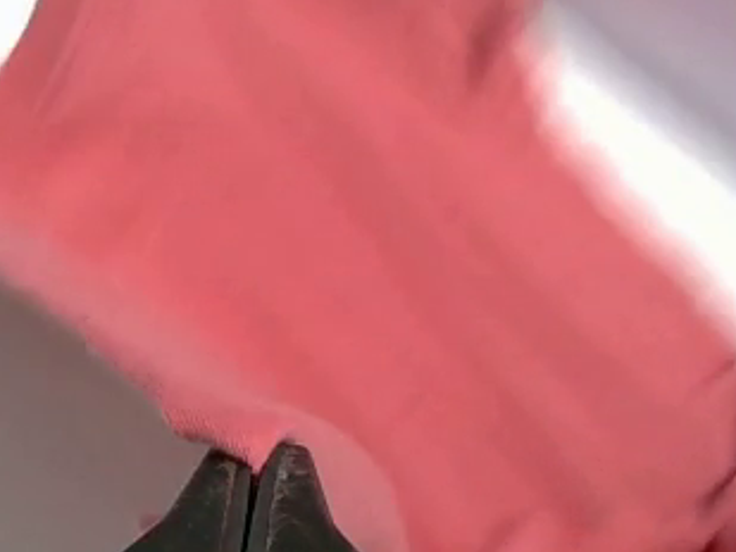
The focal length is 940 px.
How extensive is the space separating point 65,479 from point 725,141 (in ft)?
1.773

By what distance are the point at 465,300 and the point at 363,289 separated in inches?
2.75

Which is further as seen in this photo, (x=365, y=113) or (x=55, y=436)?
(x=365, y=113)

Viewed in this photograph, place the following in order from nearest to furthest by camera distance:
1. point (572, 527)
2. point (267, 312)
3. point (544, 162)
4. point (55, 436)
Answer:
1. point (55, 436)
2. point (267, 312)
3. point (572, 527)
4. point (544, 162)

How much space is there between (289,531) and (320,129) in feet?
1.424

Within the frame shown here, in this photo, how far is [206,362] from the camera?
43.2 centimetres

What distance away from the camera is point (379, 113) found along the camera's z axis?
552mm

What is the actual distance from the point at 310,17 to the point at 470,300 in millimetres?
184

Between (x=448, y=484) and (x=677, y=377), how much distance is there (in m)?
0.213

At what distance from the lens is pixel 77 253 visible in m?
0.415

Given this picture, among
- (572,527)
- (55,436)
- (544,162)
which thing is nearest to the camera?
(55,436)

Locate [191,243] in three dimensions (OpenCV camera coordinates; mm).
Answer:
(-86, -15, 455)

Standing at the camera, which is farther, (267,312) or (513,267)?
(513,267)

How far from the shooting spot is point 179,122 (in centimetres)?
47.0

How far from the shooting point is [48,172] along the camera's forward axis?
0.421 meters

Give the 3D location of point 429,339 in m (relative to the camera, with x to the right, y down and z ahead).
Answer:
(0.034, 0.036, 0.523)

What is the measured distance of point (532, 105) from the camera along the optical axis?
24.50 inches

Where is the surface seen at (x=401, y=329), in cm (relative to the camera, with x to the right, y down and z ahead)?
(1.8, 3.0, 51.4)

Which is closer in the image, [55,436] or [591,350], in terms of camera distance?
[55,436]

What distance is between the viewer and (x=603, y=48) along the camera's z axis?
667 millimetres

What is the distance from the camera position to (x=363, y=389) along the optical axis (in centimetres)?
48.5

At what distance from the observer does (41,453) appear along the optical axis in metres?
0.393

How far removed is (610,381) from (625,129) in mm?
199
